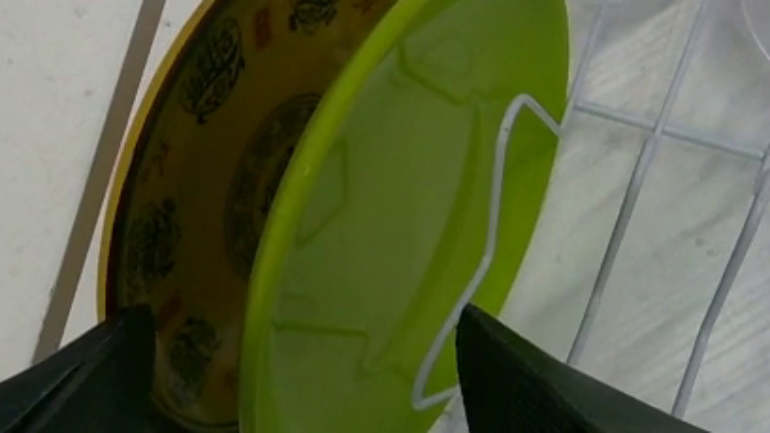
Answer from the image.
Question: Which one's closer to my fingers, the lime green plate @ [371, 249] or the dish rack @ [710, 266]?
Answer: the lime green plate

